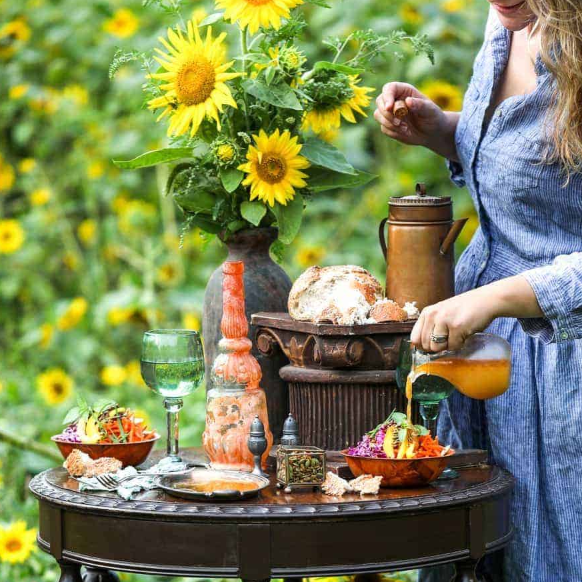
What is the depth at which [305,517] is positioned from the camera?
3339 mm

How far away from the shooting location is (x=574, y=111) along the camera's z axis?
367 centimetres

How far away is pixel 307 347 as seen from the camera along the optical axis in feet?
12.7

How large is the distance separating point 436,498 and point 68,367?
556 centimetres

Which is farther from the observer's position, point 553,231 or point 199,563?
point 553,231

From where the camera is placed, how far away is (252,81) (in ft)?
13.4

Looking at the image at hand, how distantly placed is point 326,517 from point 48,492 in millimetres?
526

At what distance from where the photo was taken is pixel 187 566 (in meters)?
3.39

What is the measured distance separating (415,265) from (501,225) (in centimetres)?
22

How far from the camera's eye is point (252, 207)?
4.14m

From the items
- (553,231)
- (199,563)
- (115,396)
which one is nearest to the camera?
(199,563)

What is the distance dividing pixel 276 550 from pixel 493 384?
52 centimetres

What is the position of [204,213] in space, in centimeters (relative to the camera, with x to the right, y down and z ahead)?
(-16, -14, 424)

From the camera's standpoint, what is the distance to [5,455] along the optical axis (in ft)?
23.0

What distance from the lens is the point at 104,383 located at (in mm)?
8751

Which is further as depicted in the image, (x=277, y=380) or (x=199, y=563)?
(x=277, y=380)

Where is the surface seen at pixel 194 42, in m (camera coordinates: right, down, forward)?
(-0.17, -0.44, 4.00)

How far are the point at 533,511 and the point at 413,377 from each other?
46 centimetres

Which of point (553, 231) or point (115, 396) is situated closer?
point (553, 231)

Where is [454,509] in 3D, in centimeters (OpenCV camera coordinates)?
(25, 34, 352)

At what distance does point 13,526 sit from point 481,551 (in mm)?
2116

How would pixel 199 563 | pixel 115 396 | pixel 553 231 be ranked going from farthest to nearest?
1. pixel 115 396
2. pixel 553 231
3. pixel 199 563

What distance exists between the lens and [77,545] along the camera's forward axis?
3.58 metres
